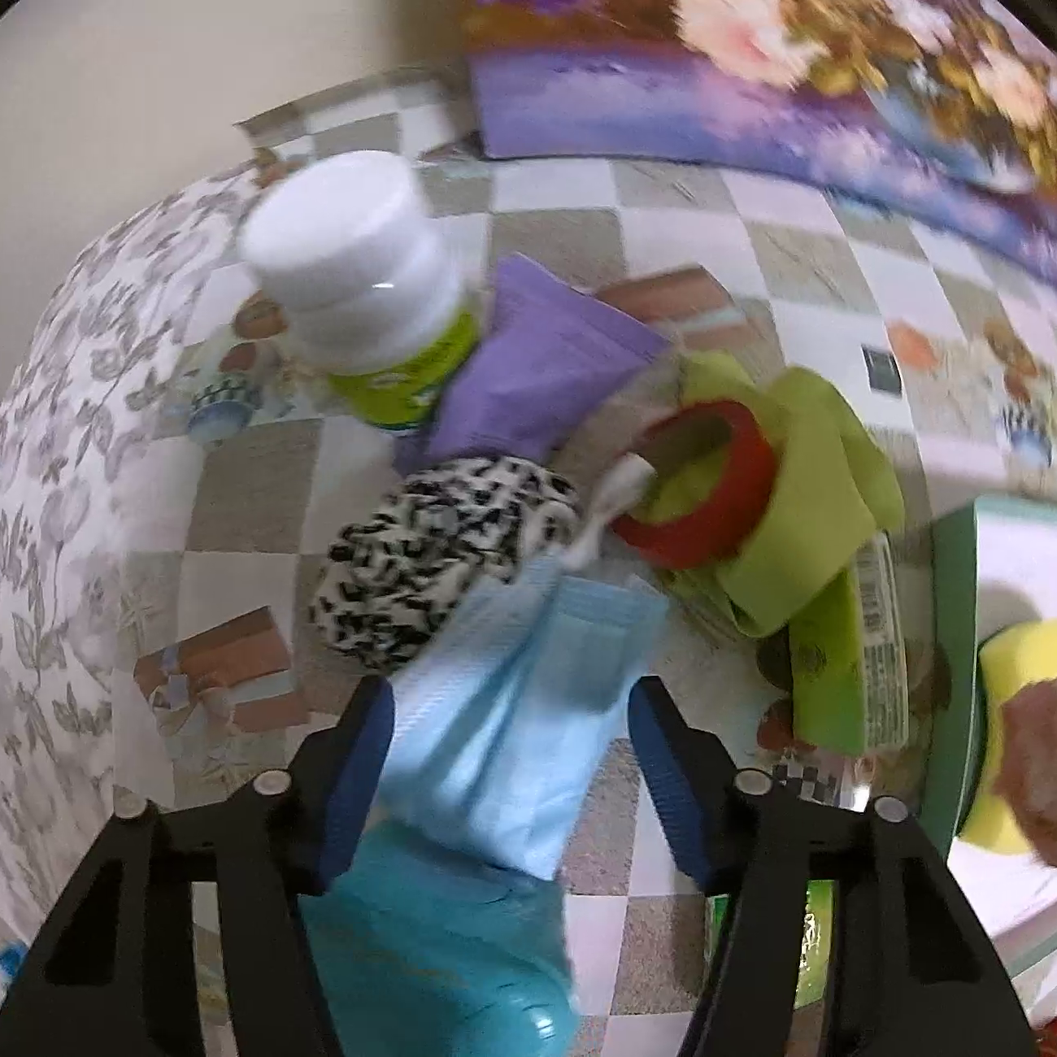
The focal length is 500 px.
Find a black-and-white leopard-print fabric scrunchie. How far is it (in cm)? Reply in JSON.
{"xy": [461, 519], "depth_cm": 13.9}
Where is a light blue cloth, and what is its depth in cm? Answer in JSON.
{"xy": [511, 706], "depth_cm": 12.9}
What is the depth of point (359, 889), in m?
0.091
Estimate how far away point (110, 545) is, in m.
0.209
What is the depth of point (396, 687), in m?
0.126
